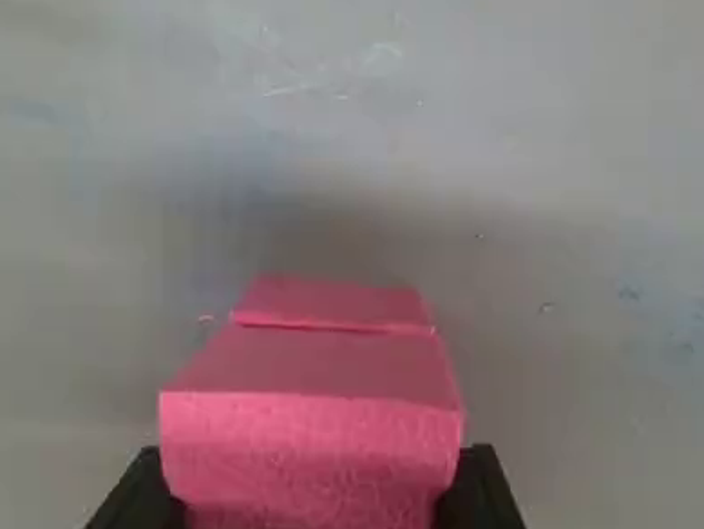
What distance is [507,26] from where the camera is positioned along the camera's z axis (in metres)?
0.247

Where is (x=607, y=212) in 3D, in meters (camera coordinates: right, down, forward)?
(0.095, -0.019, 0.259)

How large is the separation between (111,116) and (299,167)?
0.230 feet

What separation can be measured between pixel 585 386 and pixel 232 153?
0.161 m

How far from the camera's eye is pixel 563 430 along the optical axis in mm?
273

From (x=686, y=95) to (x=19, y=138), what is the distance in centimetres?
24.4

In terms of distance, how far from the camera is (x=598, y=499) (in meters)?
0.278

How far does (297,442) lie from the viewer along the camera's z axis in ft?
0.402

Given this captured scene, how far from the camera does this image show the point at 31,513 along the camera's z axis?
278 millimetres

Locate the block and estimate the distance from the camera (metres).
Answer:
(308, 428), 0.122 metres

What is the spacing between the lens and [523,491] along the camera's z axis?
0.277 meters

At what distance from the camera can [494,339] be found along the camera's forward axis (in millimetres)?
267

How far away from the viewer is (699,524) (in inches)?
11.03

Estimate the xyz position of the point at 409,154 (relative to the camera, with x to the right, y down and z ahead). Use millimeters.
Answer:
(21, -40, 255)

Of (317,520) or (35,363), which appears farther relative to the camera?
(35,363)

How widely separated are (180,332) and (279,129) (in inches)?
3.34

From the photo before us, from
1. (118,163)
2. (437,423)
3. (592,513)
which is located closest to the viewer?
(437,423)

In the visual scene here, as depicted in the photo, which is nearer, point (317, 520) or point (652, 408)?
point (317, 520)
